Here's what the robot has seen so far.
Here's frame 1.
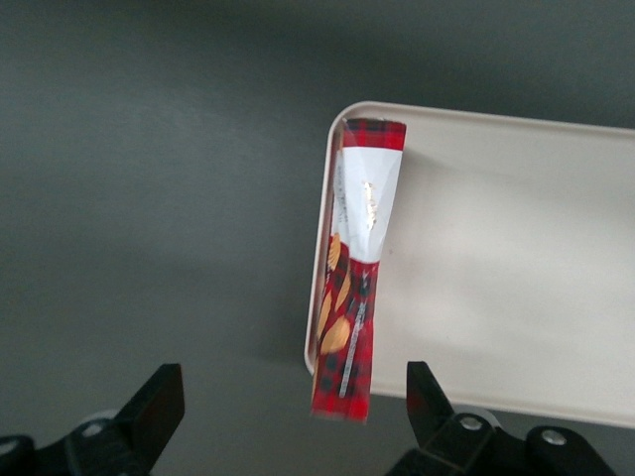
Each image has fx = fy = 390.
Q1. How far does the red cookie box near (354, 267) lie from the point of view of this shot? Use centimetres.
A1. 25.6

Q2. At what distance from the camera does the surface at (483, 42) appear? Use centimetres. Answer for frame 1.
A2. 32.4

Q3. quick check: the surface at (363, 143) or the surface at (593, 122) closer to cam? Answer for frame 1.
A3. surface at (363, 143)

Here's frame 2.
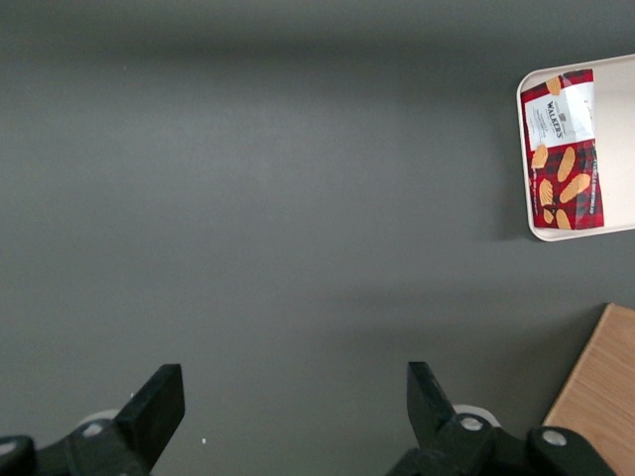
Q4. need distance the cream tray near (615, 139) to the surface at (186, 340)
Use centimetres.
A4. 76.9

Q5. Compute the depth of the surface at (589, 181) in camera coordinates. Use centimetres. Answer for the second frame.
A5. 50.6

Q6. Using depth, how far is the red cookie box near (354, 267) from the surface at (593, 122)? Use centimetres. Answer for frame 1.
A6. 25.4

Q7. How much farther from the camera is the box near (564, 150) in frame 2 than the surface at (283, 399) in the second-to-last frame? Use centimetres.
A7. 15.3

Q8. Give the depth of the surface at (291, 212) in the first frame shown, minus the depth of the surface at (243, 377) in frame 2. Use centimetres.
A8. -30.6

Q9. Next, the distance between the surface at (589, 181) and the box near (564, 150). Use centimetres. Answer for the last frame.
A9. 6.1

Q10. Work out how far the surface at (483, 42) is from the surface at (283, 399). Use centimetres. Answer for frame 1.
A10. 37.6

